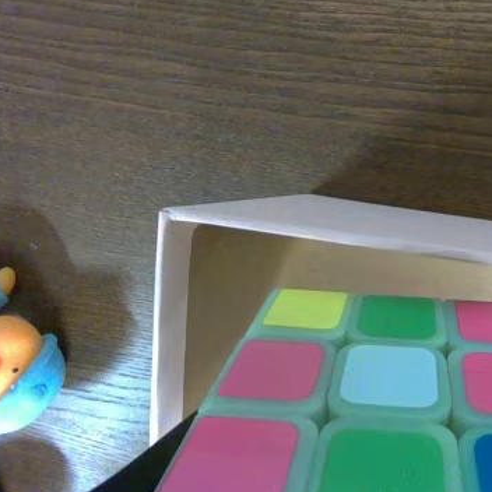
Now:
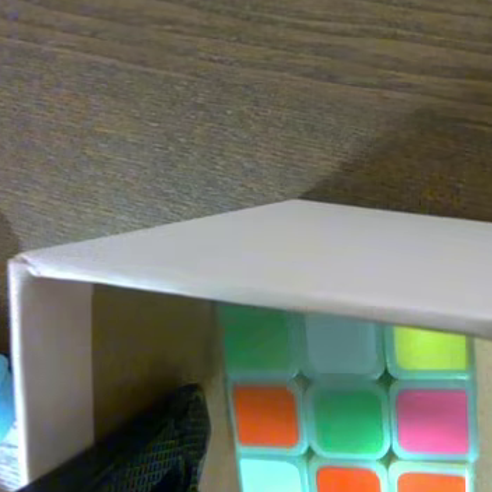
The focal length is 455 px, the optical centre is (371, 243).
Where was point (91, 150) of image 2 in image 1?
[118, 172]
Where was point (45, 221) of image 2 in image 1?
[83, 228]
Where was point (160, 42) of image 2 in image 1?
[167, 91]
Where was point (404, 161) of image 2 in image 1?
[348, 170]
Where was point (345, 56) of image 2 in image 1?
[301, 96]
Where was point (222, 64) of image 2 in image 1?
[213, 105]
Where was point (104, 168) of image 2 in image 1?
[127, 185]
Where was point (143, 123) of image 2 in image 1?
[156, 151]
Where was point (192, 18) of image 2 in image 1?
[190, 73]
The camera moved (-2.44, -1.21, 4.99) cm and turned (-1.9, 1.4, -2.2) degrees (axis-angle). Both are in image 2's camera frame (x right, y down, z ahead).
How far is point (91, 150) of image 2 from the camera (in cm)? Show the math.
Match in image 1: (118, 172)
Lens distortion: small
Without the rotation = (118, 172) rotated by (1.9, -1.4, 2.2) degrees = (105, 145)
Parallax in x = 105 - 91 = 14 px
Pixels from centre = 105 - 371 = -266 px
Depth = (focal length * move right - pixels from centre * move ahead) / parallax = (455 * (-2.44) - (-266) * 4.99) / 14 = (-1110.2 - (-1327.34)) / 14 = 217.14 / 14 = 15.5 cm
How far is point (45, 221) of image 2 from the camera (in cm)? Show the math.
Match in image 1: (83, 228)
Lens distortion: small
Without the rotation = (83, 228) rotated by (1.9, -1.4, 2.2) degrees = (68, 201)
Parallax in x = 68 - 45 = 23 px
Pixels from centre = 68 - 371 = -303 px
Depth = (focal length * move right - pixels from centre * move ahead) / parallax = (455 * (-2.44) - (-303) * 4.99) / 23 = (-1110.2 - (-1511.97)) / 23 = 401.77 / 23 = 17.5 cm
